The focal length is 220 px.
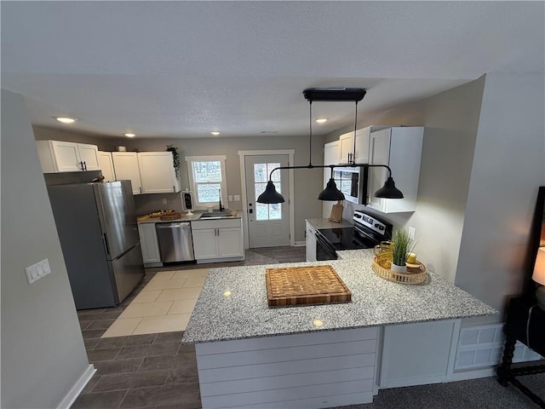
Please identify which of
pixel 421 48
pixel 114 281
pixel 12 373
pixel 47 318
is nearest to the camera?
pixel 421 48

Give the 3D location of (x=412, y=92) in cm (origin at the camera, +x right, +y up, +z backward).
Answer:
(108, 87, -167)

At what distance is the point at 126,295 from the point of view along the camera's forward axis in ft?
10.2

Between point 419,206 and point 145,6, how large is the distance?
2.28 metres

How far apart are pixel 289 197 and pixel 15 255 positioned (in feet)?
12.5

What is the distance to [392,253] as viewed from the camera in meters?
1.76

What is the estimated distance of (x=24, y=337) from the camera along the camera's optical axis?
141cm

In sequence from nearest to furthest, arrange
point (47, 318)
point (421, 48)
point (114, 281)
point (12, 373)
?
1. point (421, 48)
2. point (12, 373)
3. point (47, 318)
4. point (114, 281)

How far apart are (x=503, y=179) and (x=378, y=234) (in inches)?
48.7

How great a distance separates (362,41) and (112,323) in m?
3.61

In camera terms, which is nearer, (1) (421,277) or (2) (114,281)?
(1) (421,277)

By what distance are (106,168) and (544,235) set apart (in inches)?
200

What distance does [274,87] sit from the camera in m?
1.48

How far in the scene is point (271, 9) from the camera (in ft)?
2.90

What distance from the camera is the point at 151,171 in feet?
12.9

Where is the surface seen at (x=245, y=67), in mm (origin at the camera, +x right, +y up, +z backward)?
(-149, 761, -1206)

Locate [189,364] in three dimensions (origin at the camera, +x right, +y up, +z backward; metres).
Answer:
(-0.78, -1.51, -2.04)

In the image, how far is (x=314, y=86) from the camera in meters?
1.49

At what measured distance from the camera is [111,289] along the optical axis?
2.86 meters

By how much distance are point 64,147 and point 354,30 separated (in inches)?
126

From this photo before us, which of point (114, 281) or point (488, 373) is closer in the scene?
point (488, 373)

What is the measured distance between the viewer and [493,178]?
1497 mm
